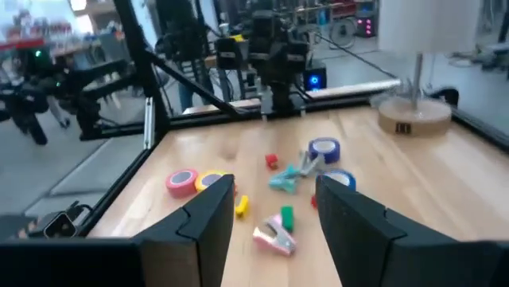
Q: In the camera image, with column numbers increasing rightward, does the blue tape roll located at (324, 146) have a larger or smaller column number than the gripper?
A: Larger
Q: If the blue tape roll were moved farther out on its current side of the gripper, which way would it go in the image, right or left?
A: Right
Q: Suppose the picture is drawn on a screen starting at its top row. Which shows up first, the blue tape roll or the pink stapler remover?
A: The blue tape roll
